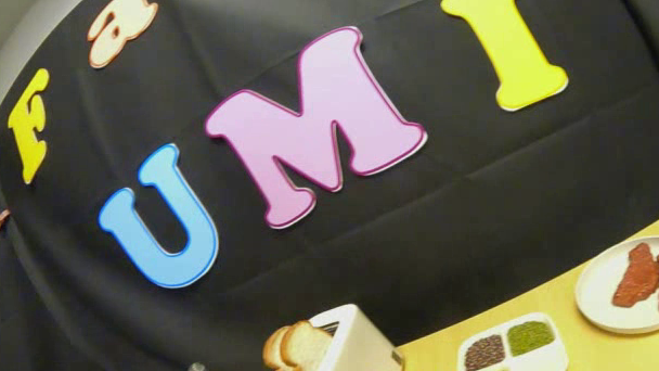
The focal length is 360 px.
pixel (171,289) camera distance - 74 centimetres
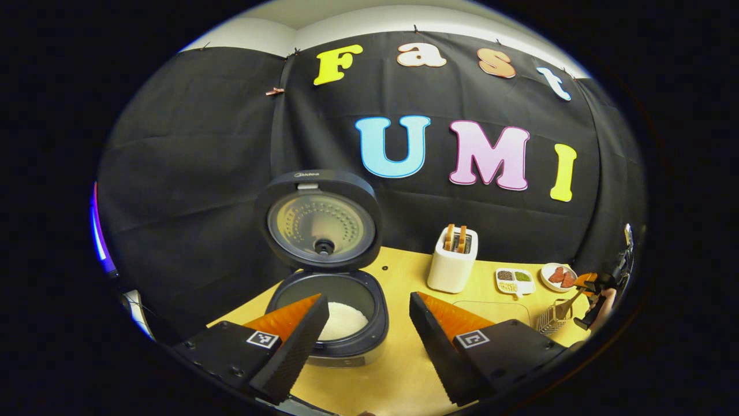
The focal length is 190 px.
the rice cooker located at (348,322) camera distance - 34 centimetres
